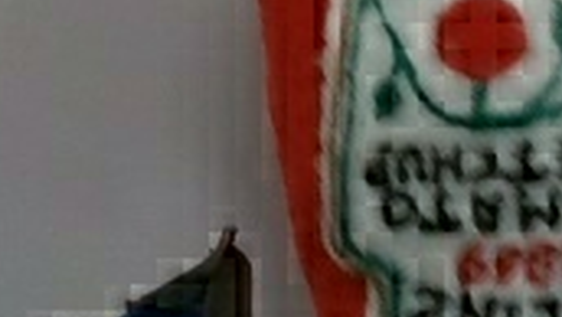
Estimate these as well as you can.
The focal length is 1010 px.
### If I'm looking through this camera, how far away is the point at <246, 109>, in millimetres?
200

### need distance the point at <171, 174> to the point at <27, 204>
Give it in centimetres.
2.9

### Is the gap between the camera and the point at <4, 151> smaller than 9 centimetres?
no

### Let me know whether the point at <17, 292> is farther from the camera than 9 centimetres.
yes

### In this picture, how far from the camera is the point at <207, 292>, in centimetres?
13.6

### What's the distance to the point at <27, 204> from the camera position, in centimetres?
20.3

